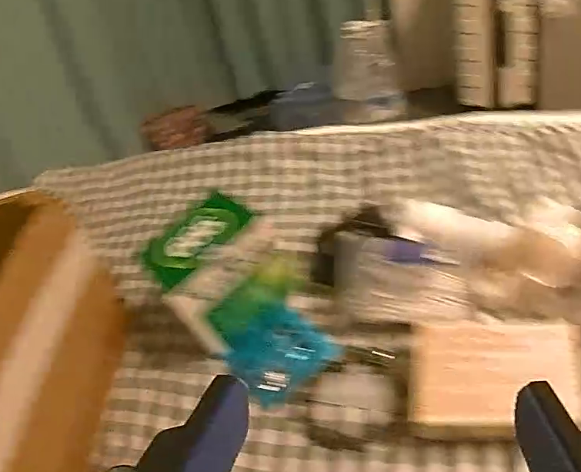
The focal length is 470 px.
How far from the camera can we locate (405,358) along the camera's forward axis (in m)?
0.32

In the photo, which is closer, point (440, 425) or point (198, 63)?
point (440, 425)

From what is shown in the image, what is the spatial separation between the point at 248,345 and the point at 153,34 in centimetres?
180.3

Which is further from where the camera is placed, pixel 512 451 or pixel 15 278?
pixel 15 278

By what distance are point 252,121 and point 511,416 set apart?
1.93 meters

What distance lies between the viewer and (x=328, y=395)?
313mm

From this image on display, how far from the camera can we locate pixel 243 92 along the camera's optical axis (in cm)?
226.1

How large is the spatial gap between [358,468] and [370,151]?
0.33 metres

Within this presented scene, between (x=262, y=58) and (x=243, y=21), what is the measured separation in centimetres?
20.6

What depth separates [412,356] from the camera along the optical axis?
31.5 cm

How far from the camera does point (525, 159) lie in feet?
1.40

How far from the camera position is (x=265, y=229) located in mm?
345

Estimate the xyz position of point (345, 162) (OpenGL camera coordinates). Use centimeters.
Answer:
(5.7, 7.7, -49.6)

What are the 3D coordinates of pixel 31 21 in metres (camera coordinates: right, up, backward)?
(-0.767, 0.603, -1.107)

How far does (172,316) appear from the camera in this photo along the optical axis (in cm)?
41.6

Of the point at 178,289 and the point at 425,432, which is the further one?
the point at 178,289

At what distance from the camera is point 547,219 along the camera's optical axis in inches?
11.44

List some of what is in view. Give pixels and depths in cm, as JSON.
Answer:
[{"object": "blister pack", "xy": [279, 353], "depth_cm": 34.9}]
